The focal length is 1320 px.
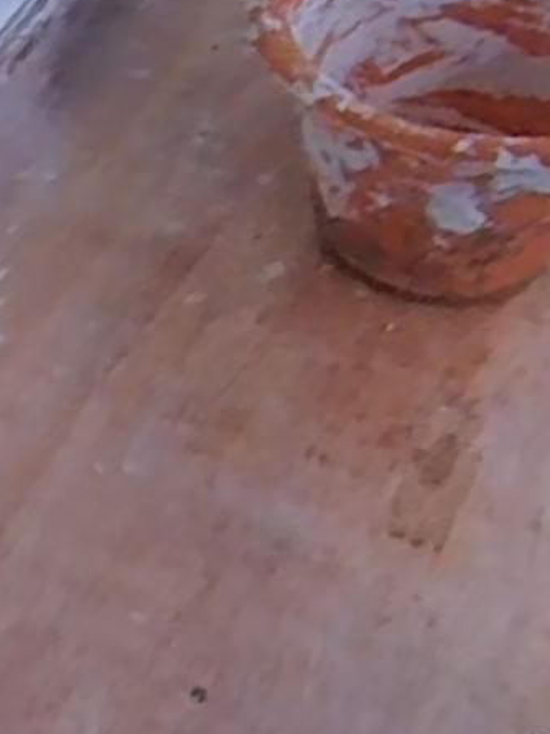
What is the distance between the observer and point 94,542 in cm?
67.2

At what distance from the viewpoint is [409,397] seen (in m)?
0.757

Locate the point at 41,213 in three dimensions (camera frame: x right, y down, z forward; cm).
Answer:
(-14.7, -9.7, 82.0)

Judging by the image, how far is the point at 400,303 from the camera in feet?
2.623

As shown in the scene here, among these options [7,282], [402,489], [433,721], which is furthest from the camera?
[7,282]

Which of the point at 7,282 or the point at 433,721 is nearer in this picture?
the point at 433,721

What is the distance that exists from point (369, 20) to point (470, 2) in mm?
67

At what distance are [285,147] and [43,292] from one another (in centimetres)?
20.3

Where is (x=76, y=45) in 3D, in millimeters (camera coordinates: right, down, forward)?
(-144, -234, 940)

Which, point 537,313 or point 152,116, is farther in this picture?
point 152,116

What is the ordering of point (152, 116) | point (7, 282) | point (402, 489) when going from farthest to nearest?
point (152, 116) → point (7, 282) → point (402, 489)

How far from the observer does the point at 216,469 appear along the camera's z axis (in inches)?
28.00

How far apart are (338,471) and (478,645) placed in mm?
118

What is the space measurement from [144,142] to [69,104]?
2.32 inches

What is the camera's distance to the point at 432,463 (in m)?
0.726

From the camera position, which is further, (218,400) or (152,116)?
(152,116)

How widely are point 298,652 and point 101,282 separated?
27.3cm

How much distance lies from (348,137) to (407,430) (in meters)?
0.164

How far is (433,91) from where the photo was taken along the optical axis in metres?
0.879

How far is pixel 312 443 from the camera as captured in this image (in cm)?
72.1

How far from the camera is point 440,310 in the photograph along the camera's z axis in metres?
0.801

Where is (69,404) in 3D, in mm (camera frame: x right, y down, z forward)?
(-116, 21, 738)

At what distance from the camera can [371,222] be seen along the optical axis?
757 millimetres
